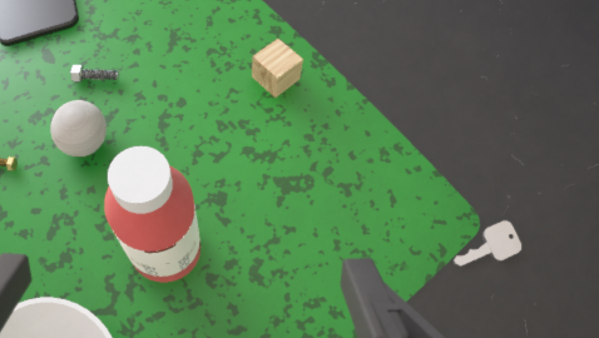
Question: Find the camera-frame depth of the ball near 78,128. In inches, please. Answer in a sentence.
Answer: The ball near 78,128 is at a depth of 13.3 inches.

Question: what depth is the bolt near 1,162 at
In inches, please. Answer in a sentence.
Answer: Along the camera's viewing axis, the bolt near 1,162 is 13.8 inches out.

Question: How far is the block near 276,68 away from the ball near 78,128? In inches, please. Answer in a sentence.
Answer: The vector from the block near 276,68 to the ball near 78,128 has a length of 5.8 inches.

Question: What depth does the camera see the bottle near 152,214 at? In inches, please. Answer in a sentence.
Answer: The bottle near 152,214 lies at roughly 10.1 inches from the camera.

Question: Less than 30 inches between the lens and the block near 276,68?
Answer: Yes.

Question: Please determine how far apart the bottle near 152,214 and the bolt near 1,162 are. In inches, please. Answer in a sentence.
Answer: The bottle near 152,214 and the bolt near 1,162 sit about 6.8 inches from each other.

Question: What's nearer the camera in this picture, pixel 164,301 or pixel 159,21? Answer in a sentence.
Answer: Of pixel 164,301 and pixel 159,21, the shallower in depth is pixel 164,301.

